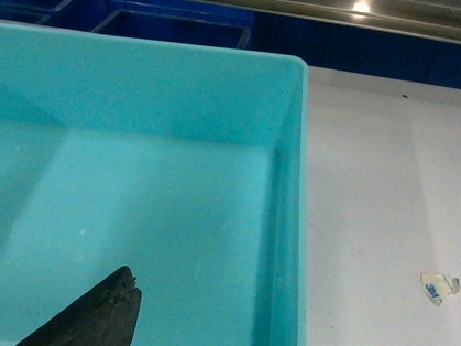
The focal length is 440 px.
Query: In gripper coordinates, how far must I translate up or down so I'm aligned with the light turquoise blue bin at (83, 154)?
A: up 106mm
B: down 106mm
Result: B
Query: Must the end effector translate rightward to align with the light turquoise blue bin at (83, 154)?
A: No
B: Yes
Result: A
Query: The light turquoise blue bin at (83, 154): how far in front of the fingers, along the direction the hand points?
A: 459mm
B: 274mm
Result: B
